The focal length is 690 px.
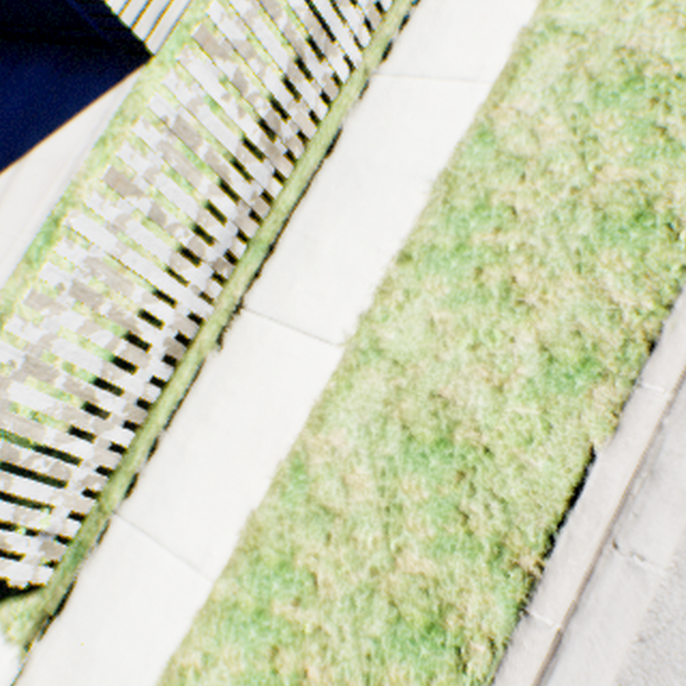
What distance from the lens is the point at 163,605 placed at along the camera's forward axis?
4.58m

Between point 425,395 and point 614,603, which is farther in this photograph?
point 425,395

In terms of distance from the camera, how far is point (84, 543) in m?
5.23

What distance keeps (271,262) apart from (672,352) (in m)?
3.14

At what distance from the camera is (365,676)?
3602 millimetres

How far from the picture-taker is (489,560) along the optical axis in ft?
11.6

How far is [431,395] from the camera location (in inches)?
166

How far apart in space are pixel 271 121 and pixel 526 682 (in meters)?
4.47

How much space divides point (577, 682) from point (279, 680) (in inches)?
67.9

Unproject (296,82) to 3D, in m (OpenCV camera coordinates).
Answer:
(-0.31, -2.00, 5.79)

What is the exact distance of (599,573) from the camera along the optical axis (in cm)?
330

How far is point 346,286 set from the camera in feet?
16.5

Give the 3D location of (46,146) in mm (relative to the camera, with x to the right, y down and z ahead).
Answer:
(-3252, -2124, 8577)

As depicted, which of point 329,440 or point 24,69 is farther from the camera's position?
point 24,69

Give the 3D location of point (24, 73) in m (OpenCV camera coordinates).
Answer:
(-3.90, -3.29, 9.76)

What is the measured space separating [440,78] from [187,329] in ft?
9.03

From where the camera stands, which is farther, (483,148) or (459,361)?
(483,148)

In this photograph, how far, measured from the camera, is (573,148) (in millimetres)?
4494

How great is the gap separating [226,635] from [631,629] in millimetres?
2445

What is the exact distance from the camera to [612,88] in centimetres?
455

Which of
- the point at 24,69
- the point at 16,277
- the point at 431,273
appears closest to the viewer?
the point at 431,273

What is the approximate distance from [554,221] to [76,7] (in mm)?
6235

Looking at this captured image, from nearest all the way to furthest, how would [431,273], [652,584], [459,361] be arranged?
1. [652,584]
2. [459,361]
3. [431,273]
